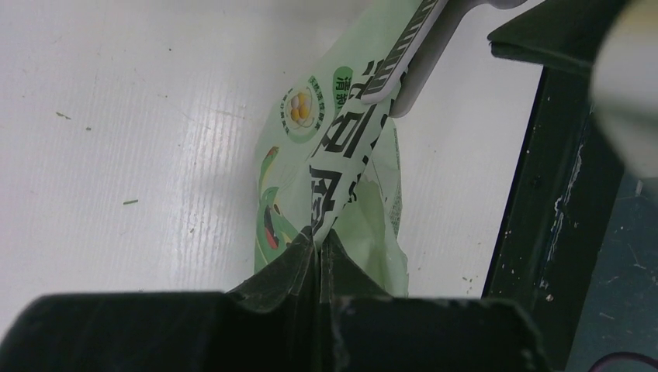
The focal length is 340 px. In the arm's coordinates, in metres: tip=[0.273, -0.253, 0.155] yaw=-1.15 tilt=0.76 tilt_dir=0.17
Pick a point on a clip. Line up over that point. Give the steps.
Clip: pixel (419, 54)
Spot straight below the gripper: (291, 182)
Offset right in the picture ~ 0.039 m
Offset up in the picture ~ 0.073 m
Picture right, in the arm's axes = (cos(yaw), sin(yaw)) = (cos(-1.15), sin(-1.15)) = (0.408, -0.913)
Picture up, in the arm's axes = (-sin(yaw), cos(yaw)) = (0.913, 0.408)
Move = offset right * picture right + offset up * picture up = 0.039 * (0.408, -0.913) + 0.073 * (0.913, 0.408) = (0.083, -0.006) m
Goal = tip + move = (0.273, -0.253) + (0.083, -0.006) = (0.356, -0.259) m
Length of the move = sqrt(0.083**2 + (-0.006)**2) = 0.083 m
Lined up already (within 0.02 m)? 0.083 >= 0.02, so no
